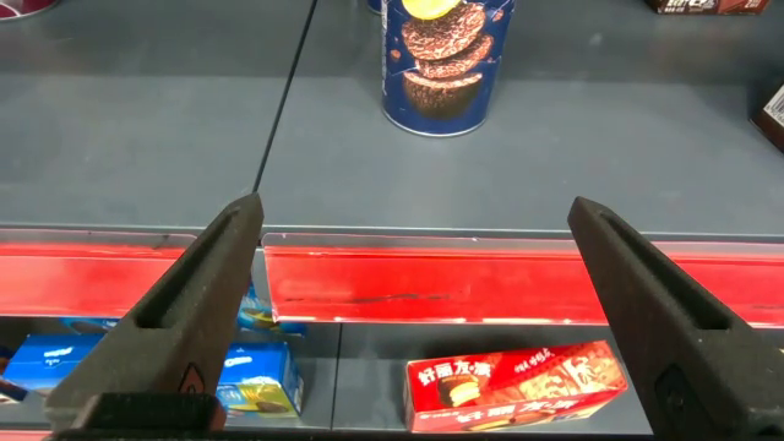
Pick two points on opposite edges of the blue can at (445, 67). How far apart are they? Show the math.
Actual span ~ 6.2 cm
Endpoints: (382, 67), (499, 67)
Apparent span = 499 - 382 = 117 px
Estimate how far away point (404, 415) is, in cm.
51.0
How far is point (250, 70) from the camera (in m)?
0.278
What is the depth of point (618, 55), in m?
0.285
